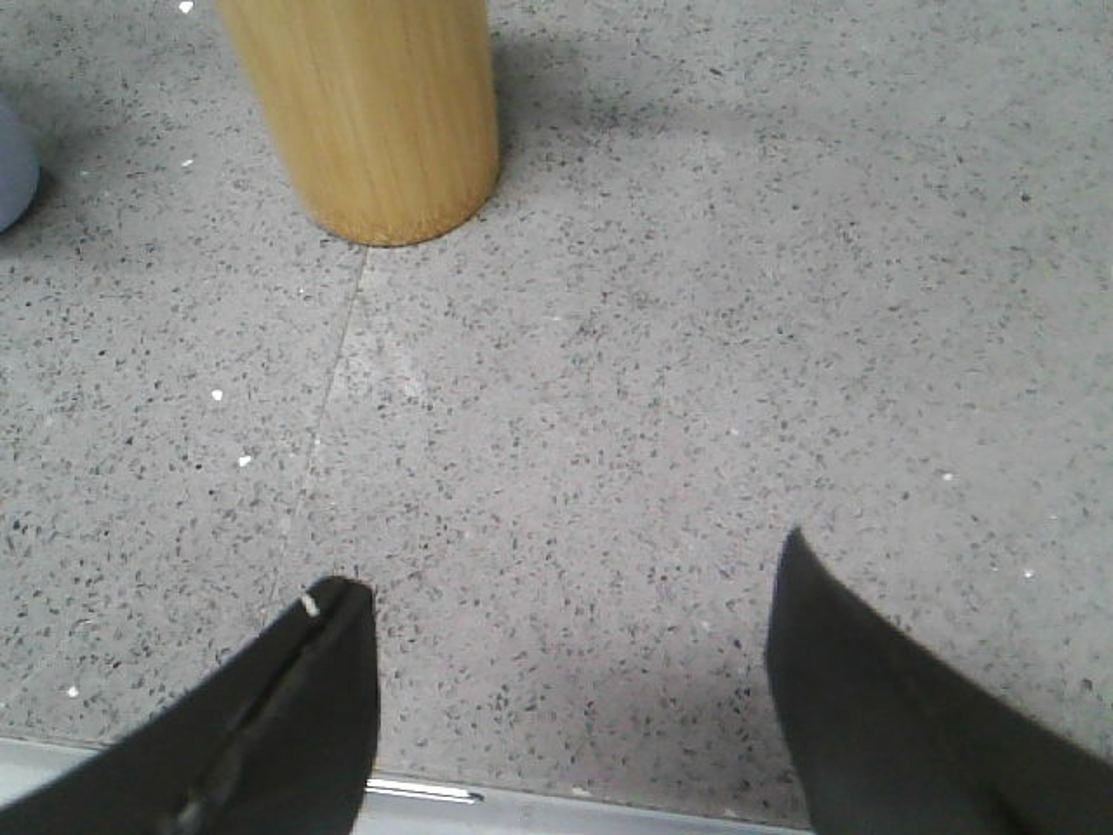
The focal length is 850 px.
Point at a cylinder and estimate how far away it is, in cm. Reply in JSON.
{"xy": [357, 105], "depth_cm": 25.9}
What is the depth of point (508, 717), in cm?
23.7
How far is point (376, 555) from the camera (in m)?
0.259
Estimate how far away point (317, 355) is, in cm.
29.3
